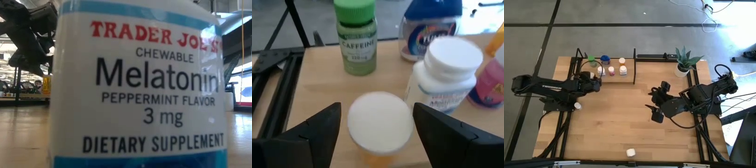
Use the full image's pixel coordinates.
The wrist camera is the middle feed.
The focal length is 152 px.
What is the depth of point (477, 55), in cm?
11.1
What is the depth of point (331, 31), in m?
1.942
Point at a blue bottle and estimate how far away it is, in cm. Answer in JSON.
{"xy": [430, 28], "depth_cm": 18.0}
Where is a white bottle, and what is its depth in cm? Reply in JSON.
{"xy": [445, 74], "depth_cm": 11.2}
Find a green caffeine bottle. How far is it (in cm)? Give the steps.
Position in the image: (356, 34)
Opposite edges: (338, 38), (376, 35)
Apparent span = √((376 - 338)² + (38 - 35)²) = 38 px
True span ≈ 4.3 cm
Depth = focal length · true span / apparent span = 152 · 4.3 / 38 = 17.2 cm
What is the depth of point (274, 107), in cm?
21.8
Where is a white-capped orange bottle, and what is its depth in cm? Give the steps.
Position in the image: (379, 122)
Opposite edges: (350, 105), (404, 147)
Apparent span = √((404 - 350)² + (147 - 105)²) = 68 px
True span ≈ 4.5 cm
Depth = focal length · true span / apparent span = 152 · 4.5 / 68 = 10.1 cm
